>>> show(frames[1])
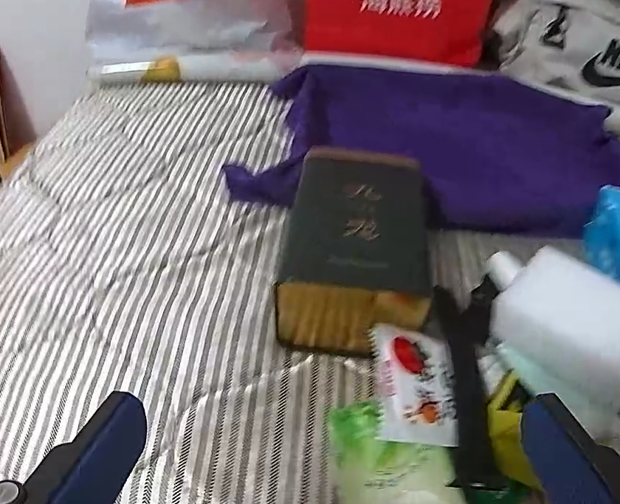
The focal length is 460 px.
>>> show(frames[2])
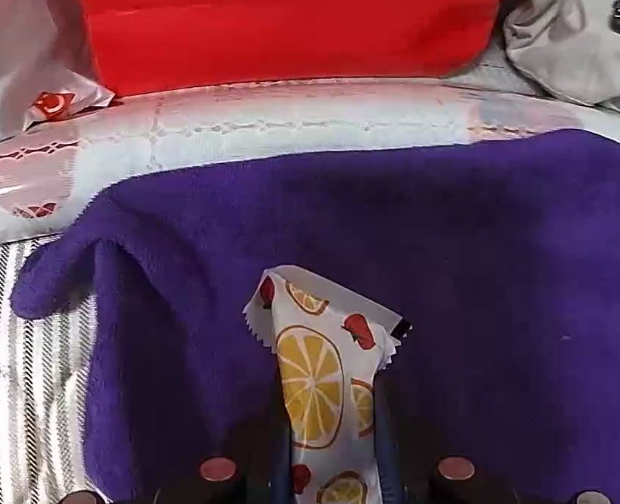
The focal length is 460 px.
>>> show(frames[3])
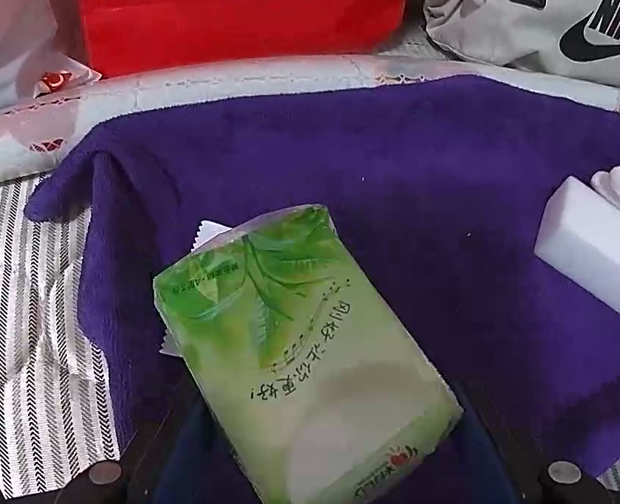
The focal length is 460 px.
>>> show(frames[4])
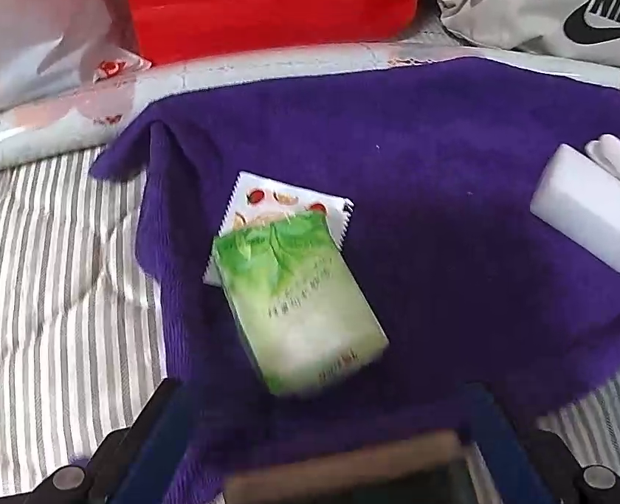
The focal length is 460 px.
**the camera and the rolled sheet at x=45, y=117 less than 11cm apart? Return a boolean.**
False

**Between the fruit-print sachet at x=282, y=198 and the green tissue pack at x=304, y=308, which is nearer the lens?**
The green tissue pack

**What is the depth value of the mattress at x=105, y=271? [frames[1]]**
29.7cm

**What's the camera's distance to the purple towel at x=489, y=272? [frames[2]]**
18.6cm

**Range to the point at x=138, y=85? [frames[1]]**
49.4cm

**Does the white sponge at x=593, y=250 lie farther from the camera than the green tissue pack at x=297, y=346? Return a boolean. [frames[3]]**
True

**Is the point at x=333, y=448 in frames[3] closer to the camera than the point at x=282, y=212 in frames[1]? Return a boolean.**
True

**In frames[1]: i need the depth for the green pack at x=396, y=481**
17.8cm

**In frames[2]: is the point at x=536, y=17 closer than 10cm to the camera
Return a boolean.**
False

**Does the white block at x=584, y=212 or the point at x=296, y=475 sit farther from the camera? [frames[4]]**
The white block at x=584, y=212

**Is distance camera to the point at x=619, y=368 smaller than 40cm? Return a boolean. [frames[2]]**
True

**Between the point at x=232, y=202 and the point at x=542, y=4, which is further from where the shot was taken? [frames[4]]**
The point at x=542, y=4

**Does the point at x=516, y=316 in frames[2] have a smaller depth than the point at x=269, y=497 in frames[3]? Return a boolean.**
False

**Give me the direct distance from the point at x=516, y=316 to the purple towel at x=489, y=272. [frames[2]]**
2.2cm

